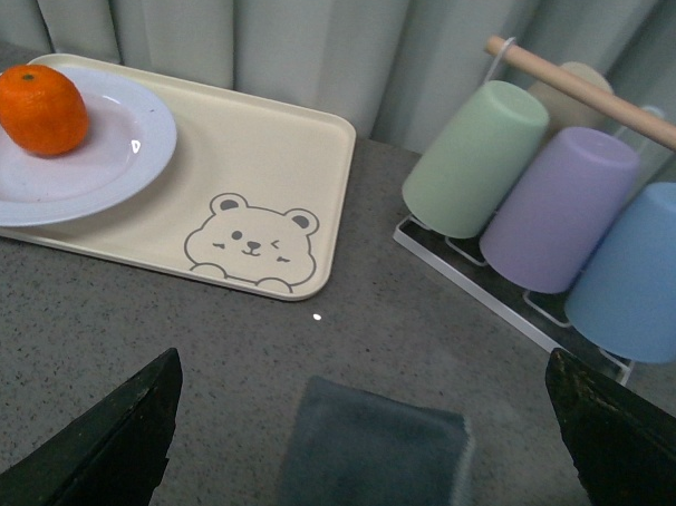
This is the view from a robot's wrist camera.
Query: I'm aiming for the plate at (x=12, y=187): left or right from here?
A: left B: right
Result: A
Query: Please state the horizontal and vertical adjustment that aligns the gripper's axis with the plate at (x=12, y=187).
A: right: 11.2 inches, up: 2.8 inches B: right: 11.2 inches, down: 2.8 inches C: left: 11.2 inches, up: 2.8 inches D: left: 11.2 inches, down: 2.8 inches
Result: D
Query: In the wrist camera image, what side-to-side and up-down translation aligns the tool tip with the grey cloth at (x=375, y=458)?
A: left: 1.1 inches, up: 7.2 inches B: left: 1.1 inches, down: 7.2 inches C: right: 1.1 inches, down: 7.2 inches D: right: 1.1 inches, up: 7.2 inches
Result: C
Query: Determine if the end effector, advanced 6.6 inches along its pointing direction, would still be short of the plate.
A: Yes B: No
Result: A
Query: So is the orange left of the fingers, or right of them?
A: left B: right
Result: A
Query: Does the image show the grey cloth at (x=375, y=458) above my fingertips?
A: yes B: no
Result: B
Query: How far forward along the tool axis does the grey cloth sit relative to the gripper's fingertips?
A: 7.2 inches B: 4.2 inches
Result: B
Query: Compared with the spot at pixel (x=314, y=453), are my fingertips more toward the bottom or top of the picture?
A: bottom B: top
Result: B
